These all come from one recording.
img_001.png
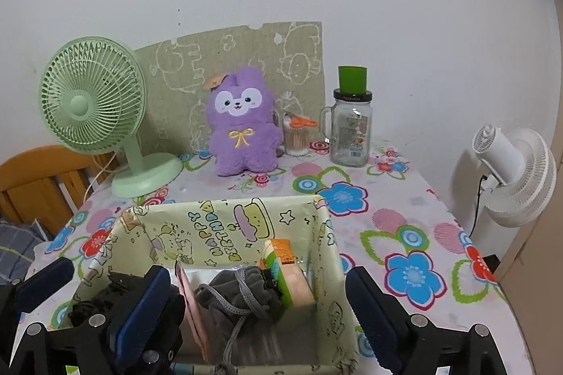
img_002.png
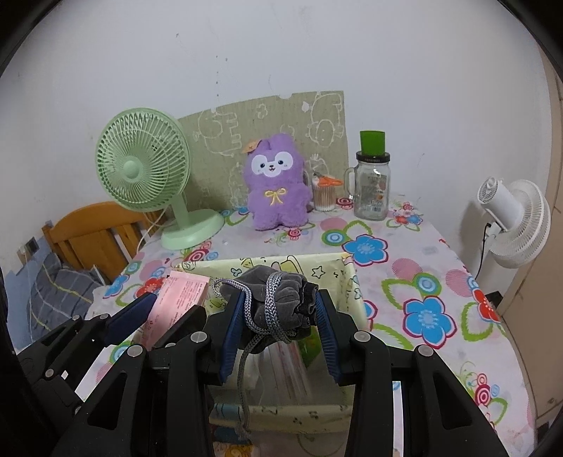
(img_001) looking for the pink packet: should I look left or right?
left
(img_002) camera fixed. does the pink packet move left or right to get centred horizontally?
right
